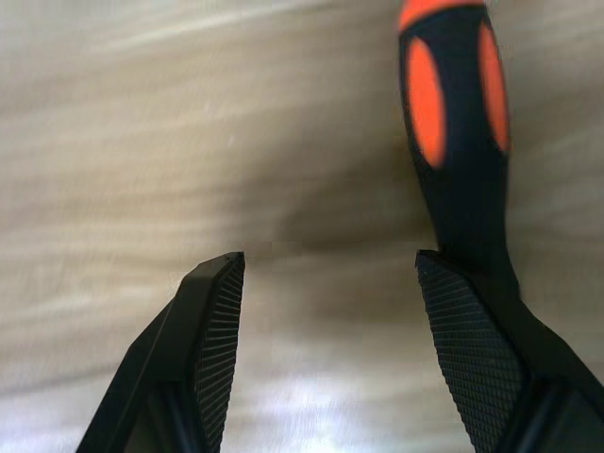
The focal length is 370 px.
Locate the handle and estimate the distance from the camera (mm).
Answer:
(453, 124), 92 mm

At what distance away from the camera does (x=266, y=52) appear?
122 millimetres

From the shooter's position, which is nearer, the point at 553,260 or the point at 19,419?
the point at 553,260

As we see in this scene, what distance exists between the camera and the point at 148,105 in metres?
0.129

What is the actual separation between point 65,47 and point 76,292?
8.9 cm

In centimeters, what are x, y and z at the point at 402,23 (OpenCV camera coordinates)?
(2.6, -5.5, 9.8)

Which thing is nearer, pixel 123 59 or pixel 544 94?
pixel 544 94

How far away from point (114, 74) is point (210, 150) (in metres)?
0.046

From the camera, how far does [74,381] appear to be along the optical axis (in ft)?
0.442

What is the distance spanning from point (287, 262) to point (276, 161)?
33 millimetres

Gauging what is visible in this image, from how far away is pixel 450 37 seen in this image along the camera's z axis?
0.295ft

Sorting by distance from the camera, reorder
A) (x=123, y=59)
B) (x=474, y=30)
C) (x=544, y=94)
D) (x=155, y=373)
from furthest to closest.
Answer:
(x=123, y=59) > (x=544, y=94) > (x=474, y=30) > (x=155, y=373)

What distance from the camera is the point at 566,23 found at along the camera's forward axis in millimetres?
109

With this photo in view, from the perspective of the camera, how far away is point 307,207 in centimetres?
11.9

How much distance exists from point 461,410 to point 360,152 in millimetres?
75

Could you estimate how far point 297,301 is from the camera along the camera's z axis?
0.391ft

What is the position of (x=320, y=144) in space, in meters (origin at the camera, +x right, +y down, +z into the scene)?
(0.006, -0.027, 0.119)

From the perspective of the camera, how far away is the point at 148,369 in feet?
0.202
